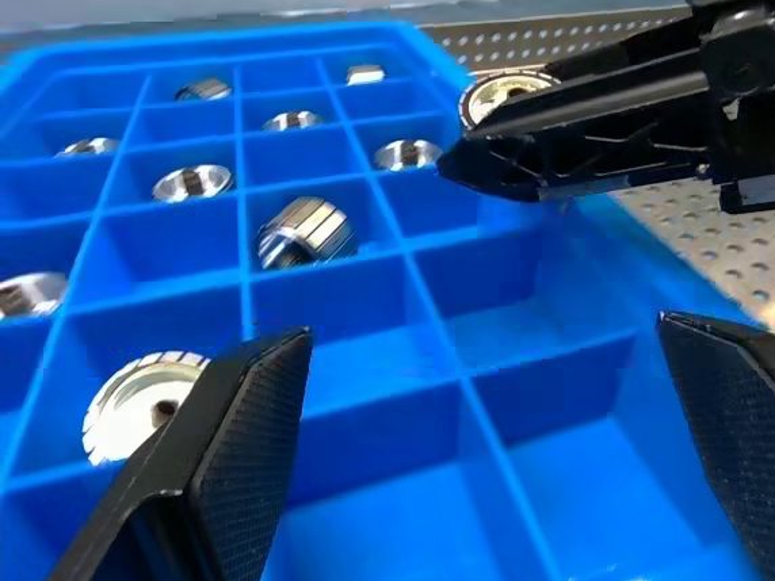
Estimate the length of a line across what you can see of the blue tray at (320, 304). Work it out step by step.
Actual size: about 19.1 cm
Edges: (64, 304), (732, 304)
Size in the image = 732 - 64 = 668 px
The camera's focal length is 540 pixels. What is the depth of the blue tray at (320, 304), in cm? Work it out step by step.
Depth = focal length * actual size / size in the image = 540 * 19.1 / 668 = 15.4 cm
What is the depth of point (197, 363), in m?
0.15
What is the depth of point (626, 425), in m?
0.17
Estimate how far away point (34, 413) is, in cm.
13.1
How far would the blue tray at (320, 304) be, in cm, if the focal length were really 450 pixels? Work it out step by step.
Depth = focal length * actual size / size in the image = 450 * 19.1 / 668 = 12.9 cm
